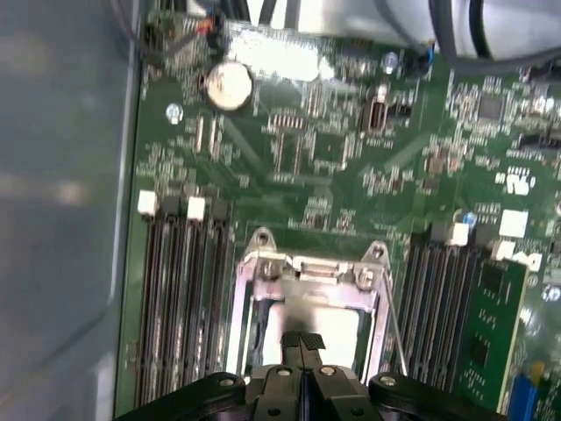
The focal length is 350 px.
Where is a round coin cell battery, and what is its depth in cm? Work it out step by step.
Pixel: (229, 85)
Opposite edges: (208, 98), (251, 72)
Span in pixels = √((251 - 208)² + (98 - 72)²) = 50 px
Physical span ≈ 2.2 cm
Depth = focal length × physical span / span in pixels = 350 × 2.2 / 50 = 15.4 cm
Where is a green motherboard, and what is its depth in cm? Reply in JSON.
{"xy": [333, 166], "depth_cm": 16.5}
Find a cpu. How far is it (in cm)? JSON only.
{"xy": [338, 335], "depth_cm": 16.6}
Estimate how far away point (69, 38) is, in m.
0.105
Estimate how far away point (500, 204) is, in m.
0.171
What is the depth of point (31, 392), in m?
0.107
